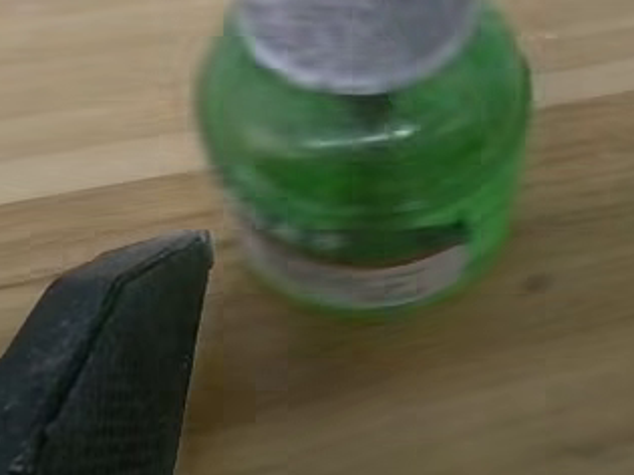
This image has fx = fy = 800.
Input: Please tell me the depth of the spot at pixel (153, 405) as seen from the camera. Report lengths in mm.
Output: 80
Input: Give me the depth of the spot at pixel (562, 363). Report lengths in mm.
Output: 104
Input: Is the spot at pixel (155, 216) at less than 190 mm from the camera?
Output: yep
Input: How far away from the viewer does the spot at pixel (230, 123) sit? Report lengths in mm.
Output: 96
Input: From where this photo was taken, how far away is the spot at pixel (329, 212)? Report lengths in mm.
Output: 94
